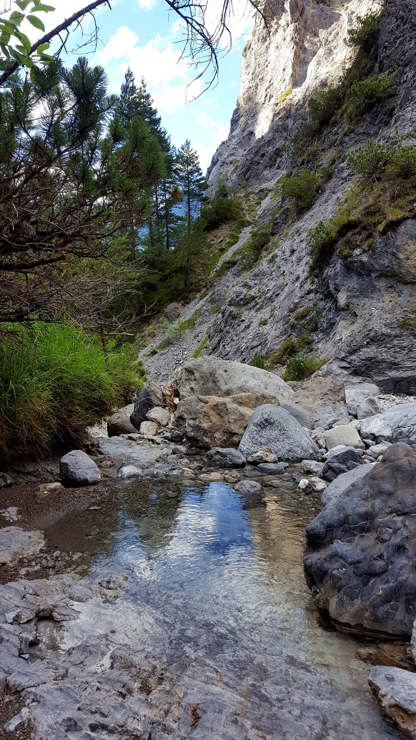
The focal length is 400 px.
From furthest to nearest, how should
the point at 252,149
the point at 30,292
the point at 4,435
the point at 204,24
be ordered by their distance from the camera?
the point at 252,149, the point at 4,435, the point at 30,292, the point at 204,24

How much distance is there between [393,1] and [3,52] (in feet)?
77.8

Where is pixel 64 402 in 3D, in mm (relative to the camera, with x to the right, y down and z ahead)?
(-2015, 460, 5652)

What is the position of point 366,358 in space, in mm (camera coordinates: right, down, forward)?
(4492, -324, 11406)

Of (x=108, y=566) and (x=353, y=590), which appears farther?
(x=108, y=566)

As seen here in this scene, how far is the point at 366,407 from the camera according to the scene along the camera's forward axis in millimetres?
8945

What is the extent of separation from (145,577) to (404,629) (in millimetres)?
1833

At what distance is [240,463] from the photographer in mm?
6727

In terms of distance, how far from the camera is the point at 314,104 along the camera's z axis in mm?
21953

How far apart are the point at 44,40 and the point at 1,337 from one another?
287 cm

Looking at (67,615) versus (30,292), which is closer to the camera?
(67,615)

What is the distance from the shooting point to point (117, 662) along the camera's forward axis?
7.21 ft

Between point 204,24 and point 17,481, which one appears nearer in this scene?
point 204,24

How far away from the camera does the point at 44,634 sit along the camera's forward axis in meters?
2.39

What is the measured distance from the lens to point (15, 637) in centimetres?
224

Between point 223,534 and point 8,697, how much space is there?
2491 millimetres

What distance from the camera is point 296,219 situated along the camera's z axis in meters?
21.5

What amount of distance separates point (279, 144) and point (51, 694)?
42.4m

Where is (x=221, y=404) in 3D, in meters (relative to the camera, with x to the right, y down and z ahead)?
(0.28, 0.70, 8.13)

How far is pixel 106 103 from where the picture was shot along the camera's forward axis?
409 cm

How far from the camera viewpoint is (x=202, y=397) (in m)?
8.85

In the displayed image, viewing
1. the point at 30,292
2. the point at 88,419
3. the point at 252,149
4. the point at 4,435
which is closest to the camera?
the point at 30,292

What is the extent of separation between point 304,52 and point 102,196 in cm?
4718
